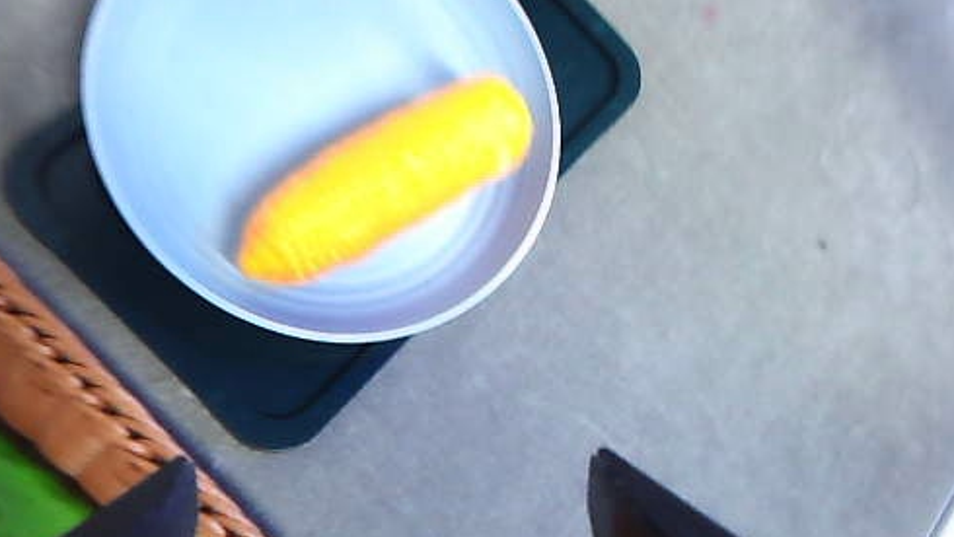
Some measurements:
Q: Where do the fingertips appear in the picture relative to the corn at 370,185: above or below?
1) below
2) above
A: 1) below
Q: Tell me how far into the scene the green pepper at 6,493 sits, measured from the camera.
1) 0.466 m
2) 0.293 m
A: 2) 0.293 m
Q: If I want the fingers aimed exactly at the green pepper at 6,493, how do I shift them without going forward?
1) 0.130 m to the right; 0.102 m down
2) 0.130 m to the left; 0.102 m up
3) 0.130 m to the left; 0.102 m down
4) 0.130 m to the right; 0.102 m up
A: 3) 0.130 m to the left; 0.102 m down
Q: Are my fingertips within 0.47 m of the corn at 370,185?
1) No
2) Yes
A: 2) Yes
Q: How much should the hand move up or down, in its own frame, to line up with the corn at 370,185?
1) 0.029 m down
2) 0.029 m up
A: 1) 0.029 m down
